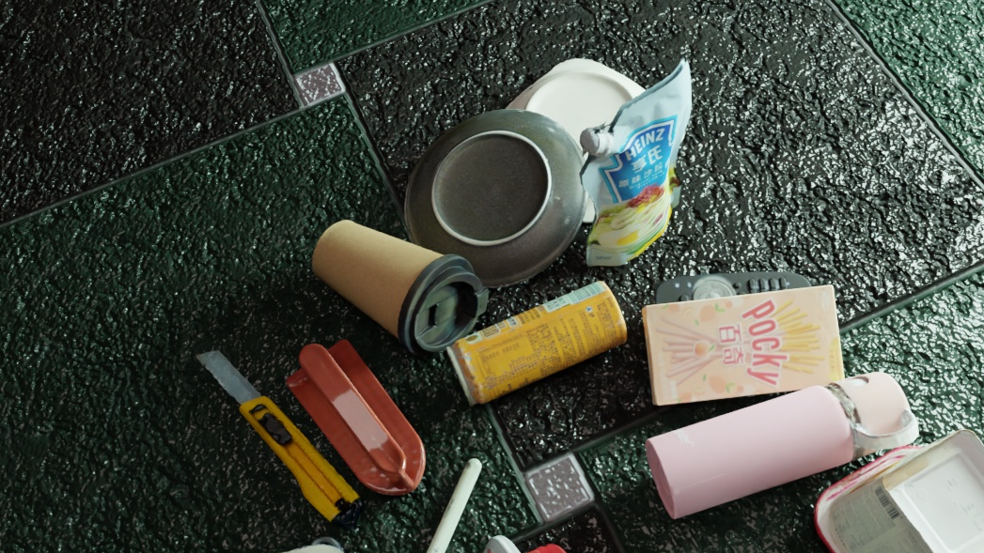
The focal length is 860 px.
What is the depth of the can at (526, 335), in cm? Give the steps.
Edges: (457, 377), (619, 308)
True size across the line of sight ≈ 14.9 cm
Size in pixels = sqrt((619 - 457)^2 + (377 - 308)^2) = 176 px
Distance = focal length * true size / size in pixels = 860 * 14.9 / 176 = 72.8 cm
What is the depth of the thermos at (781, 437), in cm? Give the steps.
Edges: (654, 481), (907, 399)
True size across the line of sight ≈ 20.5 cm
Size in pixels = sqrt((907 - 654)^2 + (481 - 399)^2) = 266 px
Distance = focal length * true size / size in pixels = 860 * 20.5 / 266 = 66.3 cm
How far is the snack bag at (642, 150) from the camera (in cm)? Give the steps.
Edges: (685, 60), (589, 265)
True size across the line of sight ≈ 18.7 cm
Size in pixels = sqrt((685 - 589)^2 + (265 - 60)^2) = 226 px
Distance = focal length * true size / size in pixels = 860 * 18.7 / 226 = 71.2 cm
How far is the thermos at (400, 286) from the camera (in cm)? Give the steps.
Edges: (336, 222), (470, 332)
True size across the line of sight ≈ 15.1 cm
Size in pixels = sqrt((470 - 336)^2 + (332 - 222)^2) = 173 px
Distance = focal length * true size / size in pixels = 860 * 15.1 / 173 = 75.1 cm
